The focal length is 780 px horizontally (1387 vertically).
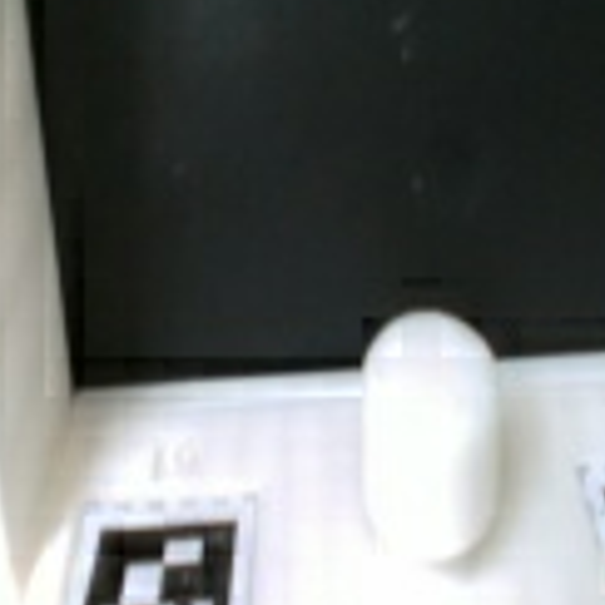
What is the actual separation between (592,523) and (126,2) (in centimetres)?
8.3

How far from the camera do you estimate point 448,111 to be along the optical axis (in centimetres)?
12.3

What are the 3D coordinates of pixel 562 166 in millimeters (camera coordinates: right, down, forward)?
(42, -13, 125)

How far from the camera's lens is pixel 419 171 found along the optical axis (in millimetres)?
126

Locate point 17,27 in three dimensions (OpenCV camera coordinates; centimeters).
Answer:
(-4.1, -2.2, 11.7)

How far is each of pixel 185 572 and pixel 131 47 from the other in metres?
0.045

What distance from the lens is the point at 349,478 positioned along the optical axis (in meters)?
0.125

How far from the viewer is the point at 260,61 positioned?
121 mm

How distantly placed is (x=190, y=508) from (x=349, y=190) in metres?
0.038

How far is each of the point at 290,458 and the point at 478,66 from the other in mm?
46

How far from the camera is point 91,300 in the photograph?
0.133m

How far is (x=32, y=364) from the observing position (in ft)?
0.400

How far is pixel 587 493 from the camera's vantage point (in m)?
0.120

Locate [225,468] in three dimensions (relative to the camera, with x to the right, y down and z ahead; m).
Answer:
(-0.012, 0.015, 0.127)

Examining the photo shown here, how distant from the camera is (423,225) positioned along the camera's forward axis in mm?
128

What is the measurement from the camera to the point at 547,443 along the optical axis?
125 mm

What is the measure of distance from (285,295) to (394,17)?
0.105 ft

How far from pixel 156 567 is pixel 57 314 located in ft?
0.101
